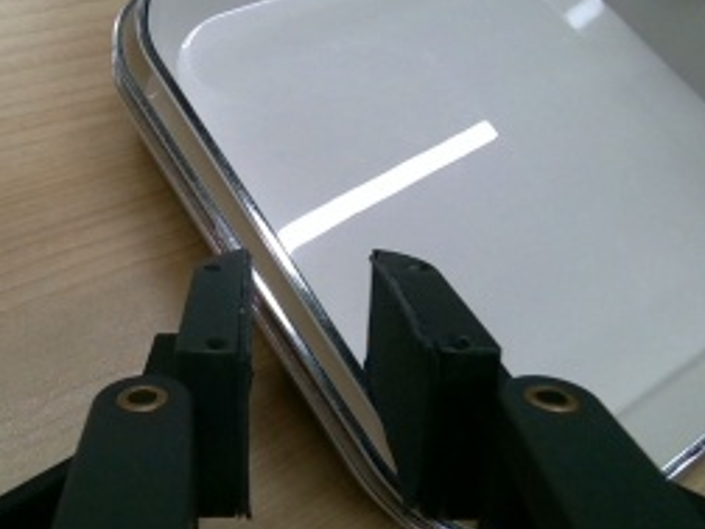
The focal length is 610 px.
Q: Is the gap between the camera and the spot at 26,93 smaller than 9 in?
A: Yes
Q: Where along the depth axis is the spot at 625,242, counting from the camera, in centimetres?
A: It's about 19 cm away.
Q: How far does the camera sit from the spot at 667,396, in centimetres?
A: Close to 17 cm.
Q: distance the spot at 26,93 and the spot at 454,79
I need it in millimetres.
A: 123 mm or so.
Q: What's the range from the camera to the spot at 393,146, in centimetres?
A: About 17 cm from the camera.
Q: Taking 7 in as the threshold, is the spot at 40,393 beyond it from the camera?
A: No
